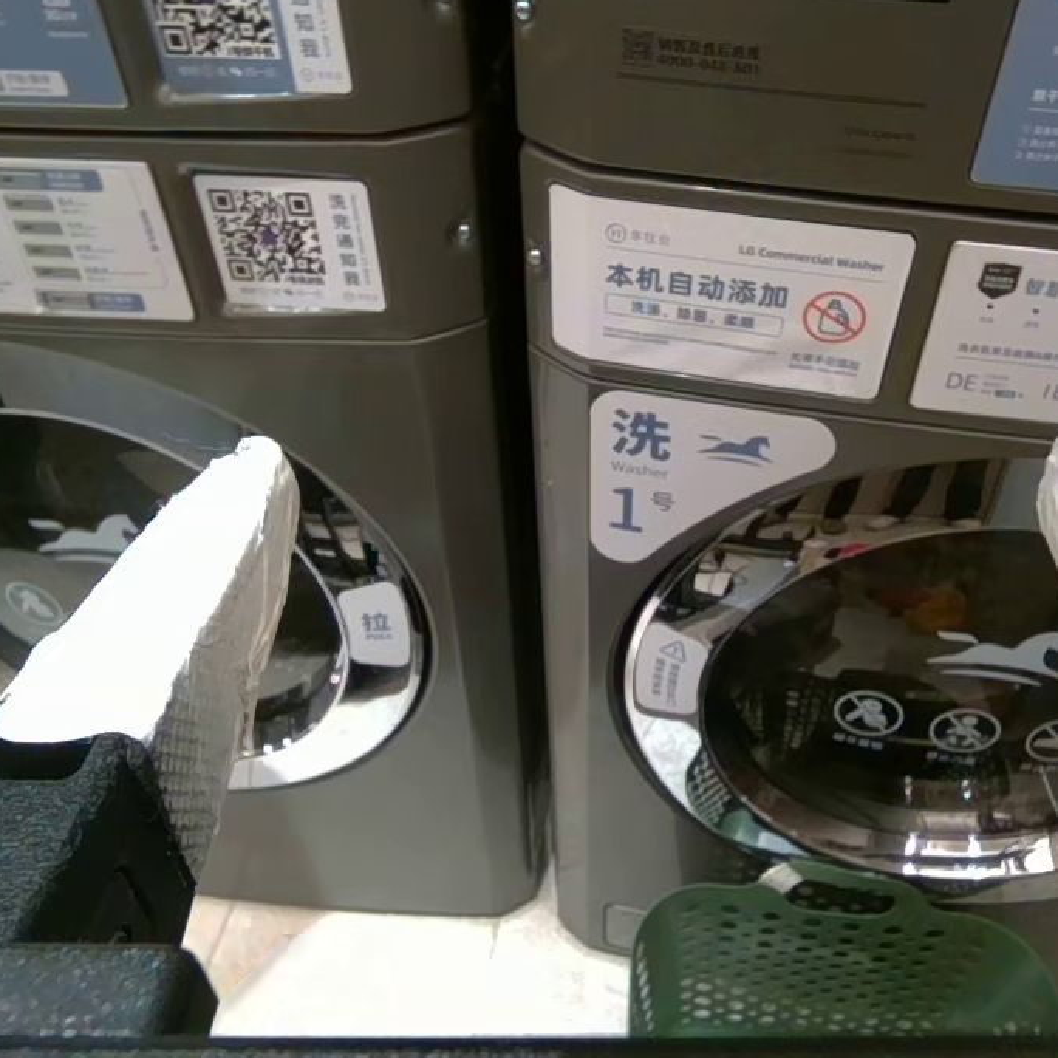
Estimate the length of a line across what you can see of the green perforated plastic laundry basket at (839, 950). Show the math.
Actual size ~ 36.7 cm
Edges: (633, 950), (1035, 950)
Size in pixels = 1035 - 633 = 402 px
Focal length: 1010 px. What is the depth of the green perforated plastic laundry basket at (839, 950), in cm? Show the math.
Depth = focal length * actual size / size in pixels = 1010 * 36.7 / 402 = 92.2 cm
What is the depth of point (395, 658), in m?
0.870
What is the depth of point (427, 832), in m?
1.078
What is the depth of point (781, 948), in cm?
93.3
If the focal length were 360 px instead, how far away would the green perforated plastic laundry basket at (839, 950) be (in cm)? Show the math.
Depth = focal length * actual size / size in pixels = 360 * 36.7 / 402 = 32.9 cm
